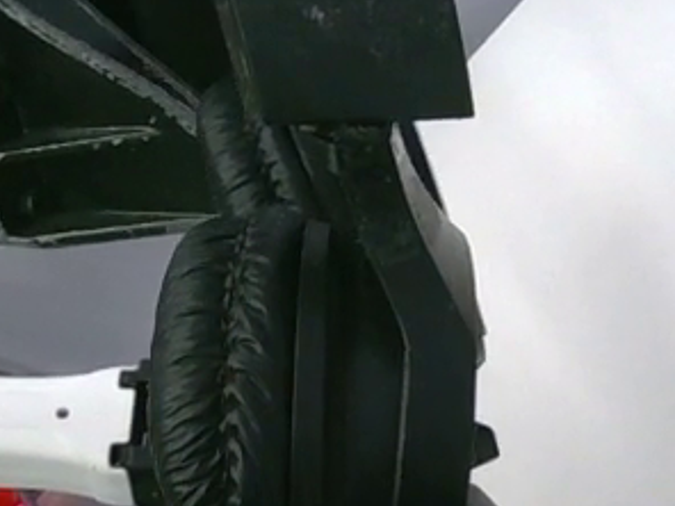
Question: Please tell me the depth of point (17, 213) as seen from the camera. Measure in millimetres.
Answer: ~252 mm

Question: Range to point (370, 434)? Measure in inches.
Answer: ~4.1 in

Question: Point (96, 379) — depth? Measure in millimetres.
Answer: ~529 mm

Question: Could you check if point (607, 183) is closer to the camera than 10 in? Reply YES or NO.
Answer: NO

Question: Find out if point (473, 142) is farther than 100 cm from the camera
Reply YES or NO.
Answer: NO

